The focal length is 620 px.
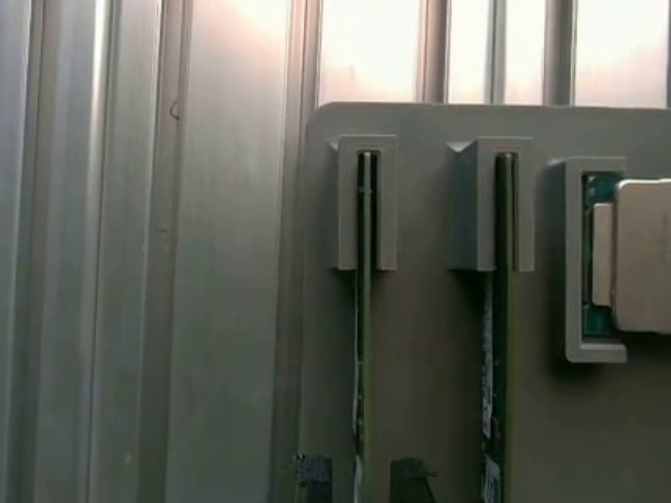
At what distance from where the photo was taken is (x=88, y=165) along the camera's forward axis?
0.187m

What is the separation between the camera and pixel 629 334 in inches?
7.02

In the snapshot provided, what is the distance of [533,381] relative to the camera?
0.183m

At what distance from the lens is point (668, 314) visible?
6.74 inches

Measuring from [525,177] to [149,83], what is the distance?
0.115 metres

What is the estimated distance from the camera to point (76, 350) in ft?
0.608

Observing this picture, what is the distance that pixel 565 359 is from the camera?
0.176 metres

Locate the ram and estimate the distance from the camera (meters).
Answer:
[364,303], 0.159 meters

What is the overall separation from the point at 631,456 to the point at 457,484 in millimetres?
53

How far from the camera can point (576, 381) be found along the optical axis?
0.183m

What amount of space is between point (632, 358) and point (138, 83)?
0.560 ft

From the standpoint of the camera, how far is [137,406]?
0.609 ft

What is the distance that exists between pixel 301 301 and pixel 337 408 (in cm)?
3.4

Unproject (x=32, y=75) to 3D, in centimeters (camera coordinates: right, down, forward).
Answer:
(-9.3, -5.4, 18.7)

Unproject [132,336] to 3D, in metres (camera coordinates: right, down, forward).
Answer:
(-0.061, 0.026, 0.186)
